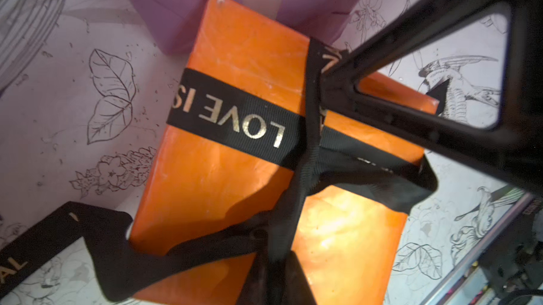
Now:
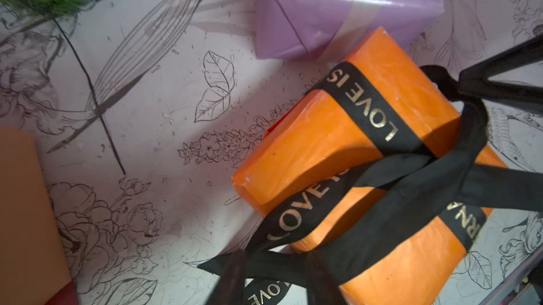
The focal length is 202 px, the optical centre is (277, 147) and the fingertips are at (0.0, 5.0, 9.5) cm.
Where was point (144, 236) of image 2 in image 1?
[41, 287]
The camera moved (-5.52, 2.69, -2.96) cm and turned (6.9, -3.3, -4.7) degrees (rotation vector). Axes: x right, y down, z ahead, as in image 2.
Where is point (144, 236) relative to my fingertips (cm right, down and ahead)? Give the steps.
Match in image 1: (41, 287)
Lens distortion: small
With the camera's turn undone = (41, 287) rotated by (-6.9, 3.3, 4.7) degrees = (37, 294)
Disparity in x = 37 - 144 = -107 px
Pixels from centre = 37 - 277 = -240 px
Depth = (focal length · move right - pixels from centre · move ahead) / disparity = (202 · (-5.52) - (-240) · (-2.96)) / (-107) = (-1115.04 - 710.4) / (-107) = -1825.44 / (-107) = 17.1 cm
Right of the camera ≈ -11.2 cm
Down from the camera ≈ 7.1 cm
From the fingertips = (right, down, depth) - fingertips = (-11.2, 7.1, 17.1) - (0.0, 5.0, 9.5) = (-11.2, 2.1, 7.6) cm
Is that point where the fingertips would close? no
